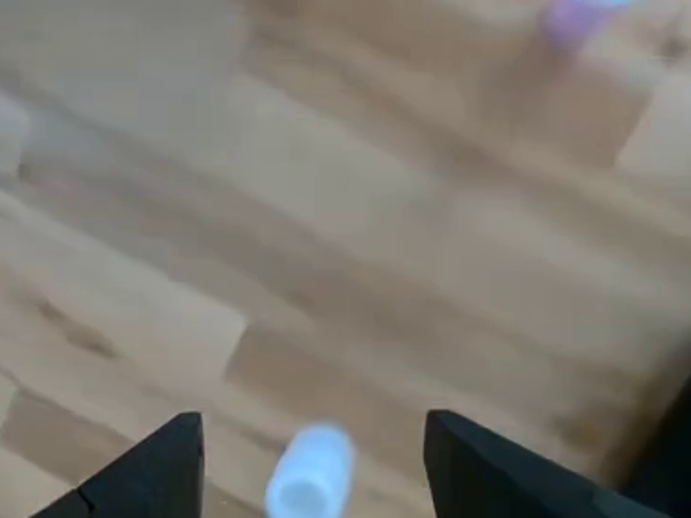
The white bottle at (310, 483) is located 132 millimeters from the end effector's fingertips.
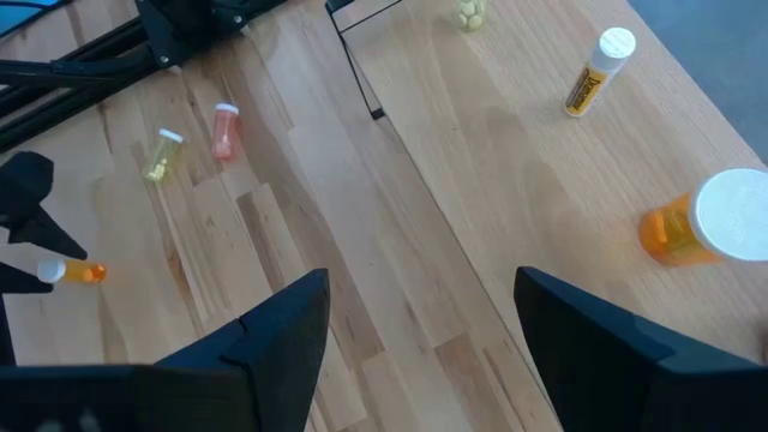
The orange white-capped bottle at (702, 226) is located 160 millimeters from the end effector's fingertips.
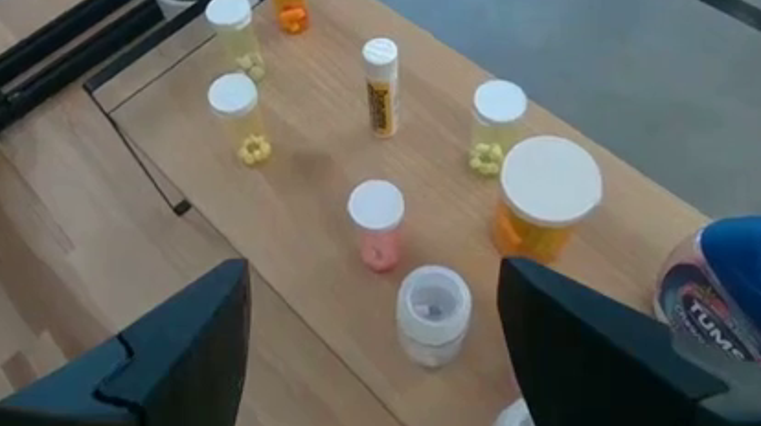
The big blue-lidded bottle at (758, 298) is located 189 millimeters from the end effector's fingertips.
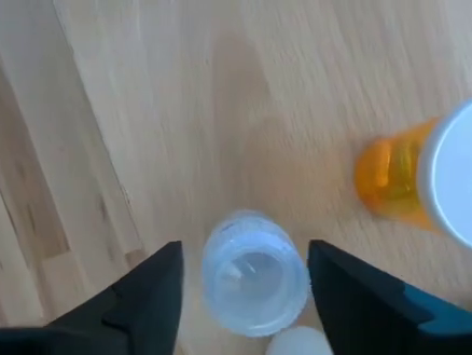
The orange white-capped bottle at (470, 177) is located 65 millimeters from the end effector's fingertips.
